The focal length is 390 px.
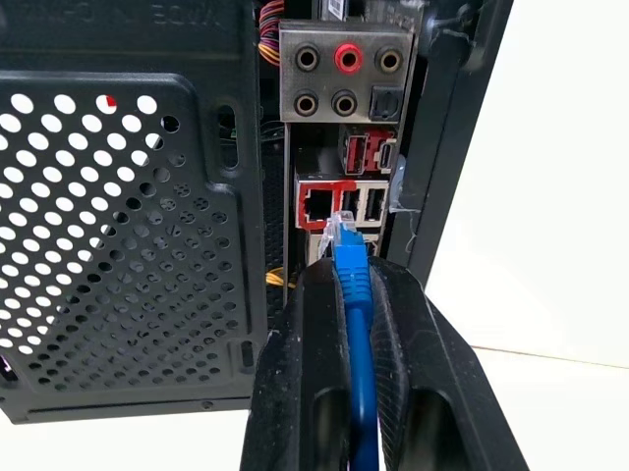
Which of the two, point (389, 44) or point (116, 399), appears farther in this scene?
point (116, 399)

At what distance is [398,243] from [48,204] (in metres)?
0.126

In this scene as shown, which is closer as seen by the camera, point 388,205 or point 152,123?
point 152,123

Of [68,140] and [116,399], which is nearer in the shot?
[68,140]

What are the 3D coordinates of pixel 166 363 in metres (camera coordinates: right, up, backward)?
(-0.066, -0.059, -0.177)

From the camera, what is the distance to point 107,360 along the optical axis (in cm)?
17.1

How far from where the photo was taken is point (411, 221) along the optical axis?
14.8cm

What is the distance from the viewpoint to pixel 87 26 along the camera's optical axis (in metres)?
0.098

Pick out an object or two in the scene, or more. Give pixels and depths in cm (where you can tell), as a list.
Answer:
- blue ethernet cable (354, 285)
- port (316, 203): 14.4 cm

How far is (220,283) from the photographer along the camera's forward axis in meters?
0.154

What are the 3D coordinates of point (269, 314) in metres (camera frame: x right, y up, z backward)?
(-0.018, -0.035, -0.174)

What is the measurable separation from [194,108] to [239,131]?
0.015m

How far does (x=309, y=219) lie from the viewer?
0.145 metres

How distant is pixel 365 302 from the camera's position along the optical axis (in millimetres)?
80

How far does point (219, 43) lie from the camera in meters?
0.105

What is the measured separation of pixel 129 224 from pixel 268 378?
0.315 feet

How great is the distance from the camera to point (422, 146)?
0.132m
